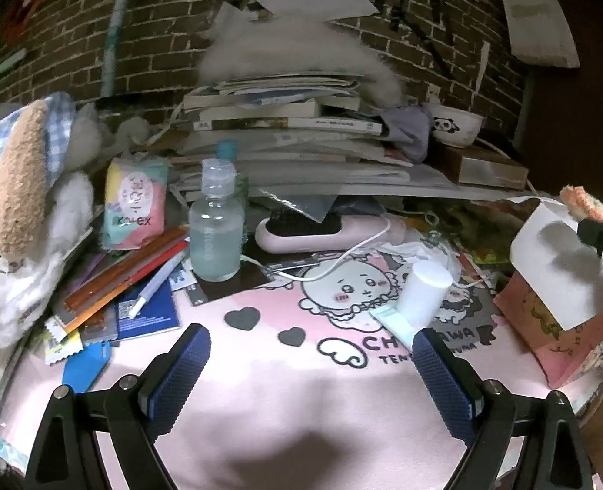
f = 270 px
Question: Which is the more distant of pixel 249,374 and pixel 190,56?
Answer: Pixel 190,56 is the more distant one.

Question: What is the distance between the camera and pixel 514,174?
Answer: 33 cm or so.

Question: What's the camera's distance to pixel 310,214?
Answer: 28 cm.

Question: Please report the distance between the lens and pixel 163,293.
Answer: I'd estimate 21 cm.

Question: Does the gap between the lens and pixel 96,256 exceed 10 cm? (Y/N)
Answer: Y.

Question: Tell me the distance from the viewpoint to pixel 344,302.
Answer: It's 24 cm away.

